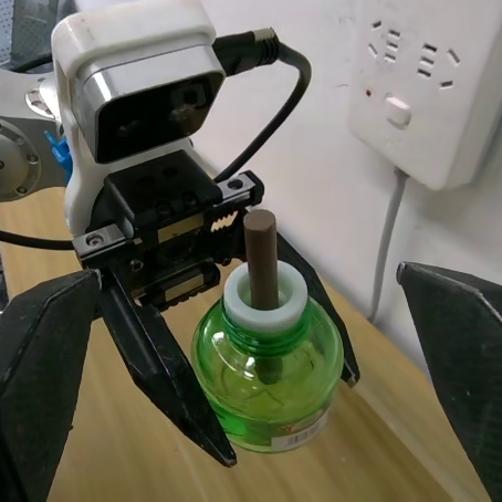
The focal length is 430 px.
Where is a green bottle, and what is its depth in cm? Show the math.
Position in the image: (268, 387)
Endpoints: (228, 279), (311, 436)
Span in the image = sqrt((311 - 228)**2 + (436 - 279)**2) = 178 px
Real span ~ 6.2 cm
Depth = focal length * real span / span in the image = 430 * 6.2 / 178 = 15.0 cm
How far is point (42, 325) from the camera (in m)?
0.072
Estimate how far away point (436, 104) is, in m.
0.217
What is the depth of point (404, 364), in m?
0.356
